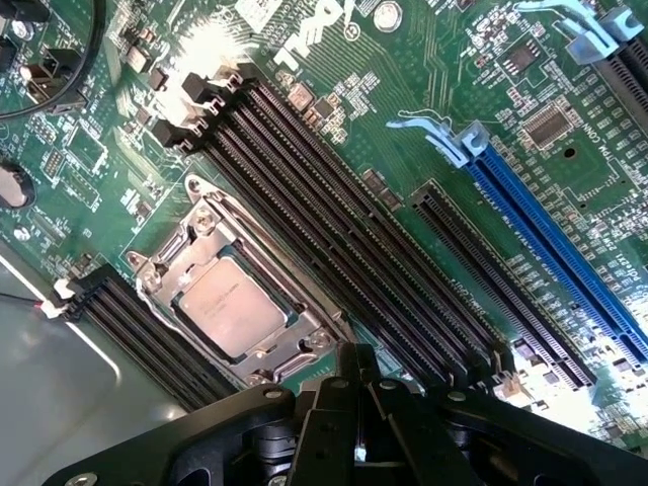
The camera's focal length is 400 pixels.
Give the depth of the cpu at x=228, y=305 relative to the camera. roughly 175 mm
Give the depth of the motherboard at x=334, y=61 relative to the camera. roughly 127 mm
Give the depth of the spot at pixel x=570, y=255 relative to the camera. roughly 120 mm
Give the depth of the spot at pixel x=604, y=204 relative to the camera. roughly 122 mm
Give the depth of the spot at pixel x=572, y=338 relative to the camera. roughly 142 mm
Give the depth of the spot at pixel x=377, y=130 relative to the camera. roughly 132 mm
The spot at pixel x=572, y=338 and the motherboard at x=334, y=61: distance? roughly 128 mm
